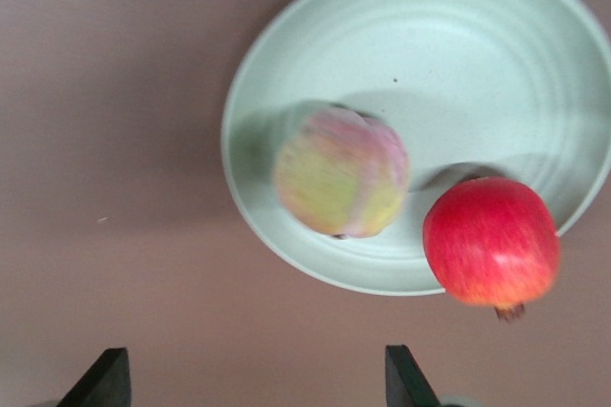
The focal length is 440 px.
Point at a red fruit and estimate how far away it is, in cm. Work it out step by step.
Position in the image: (491, 244)
Endpoints: (444, 195), (543, 294)
Size in the image = sqrt((543 - 444)**2 + (294 - 195)**2) = 140 px
Actual size ~ 7.8 cm
Distance from the camera = focal length * actual size / size in the image = 440 * 7.8 / 140 = 24.5 cm
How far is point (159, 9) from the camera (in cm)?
25.4
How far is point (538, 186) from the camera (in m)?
0.28
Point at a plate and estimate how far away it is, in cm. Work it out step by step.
Position in the image: (461, 47)
Endpoints: (237, 205), (603, 30)
Size in the image = sqrt((603 - 237)**2 + (205 - 30)**2) = 406 px
Actual size ~ 23.2 cm
Distance from the camera = focal length * actual size / size in the image = 440 * 23.2 / 406 = 25.1 cm
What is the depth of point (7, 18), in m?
0.27
